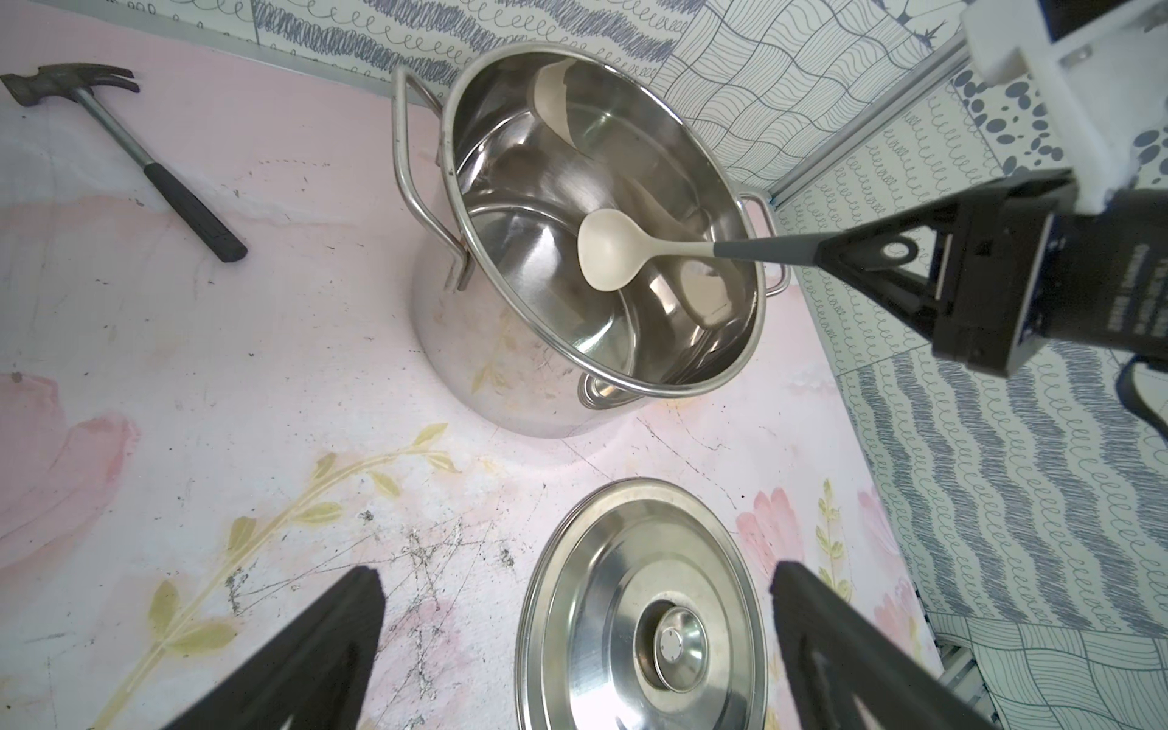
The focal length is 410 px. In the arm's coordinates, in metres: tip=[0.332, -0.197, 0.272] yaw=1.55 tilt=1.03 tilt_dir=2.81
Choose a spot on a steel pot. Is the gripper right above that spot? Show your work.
Steel pot: at (561, 140)
Spot straight below the gripper: (418, 585)
Error right in the picture ≈ 0.053 m
Error up in the picture ≈ 0.346 m
Picture right, in the arm's axes = (cos(yaw), sin(yaw)) = (cos(1.55), sin(1.55)) = (0.021, 1.000)
Picture up, in the arm's axes = (-sin(yaw), cos(yaw)) = (-1.000, 0.021)
Move = error right · picture right + error up · picture up = 0.053 · (0.021, 1.000) + 0.346 · (-1.000, 0.021) = (-0.345, 0.060) m
New position = tip + move = (0.332, -0.197) + (-0.345, 0.060) = (-0.013, -0.137) m
Distance to move = √((-0.345)² + 0.060²) = 0.350 m
Lined up (within 0.02 m)? 0.350 ≥ 0.02, so no
